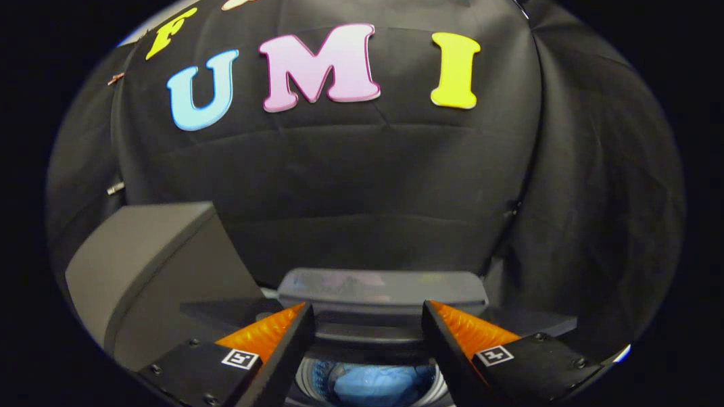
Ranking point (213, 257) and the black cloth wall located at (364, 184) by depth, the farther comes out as the black cloth wall located at (364, 184).
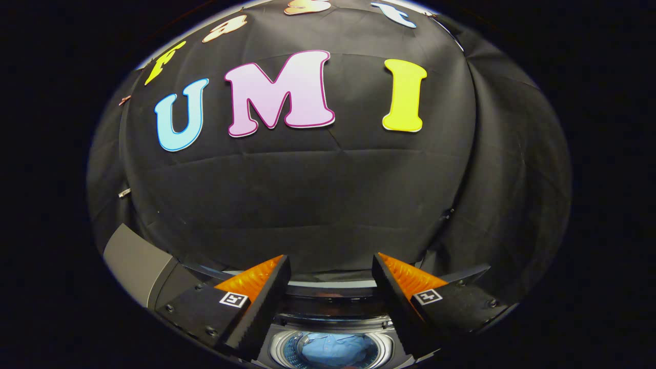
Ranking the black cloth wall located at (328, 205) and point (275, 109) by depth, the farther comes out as the black cloth wall located at (328, 205).
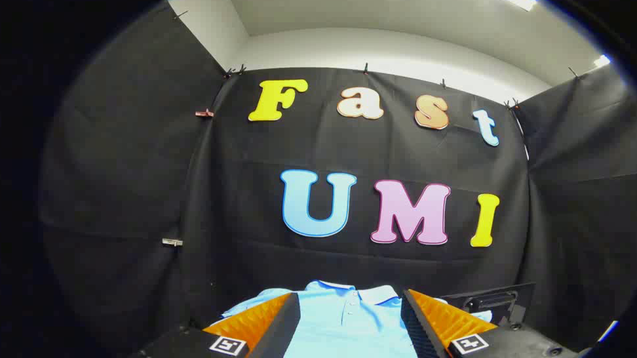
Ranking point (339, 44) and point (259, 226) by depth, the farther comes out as point (339, 44).
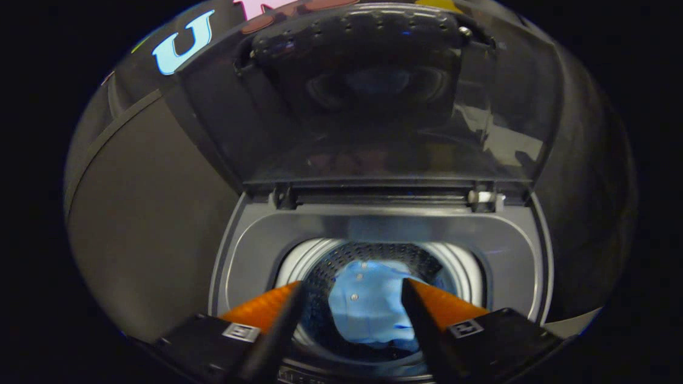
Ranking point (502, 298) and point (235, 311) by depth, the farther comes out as point (502, 298).
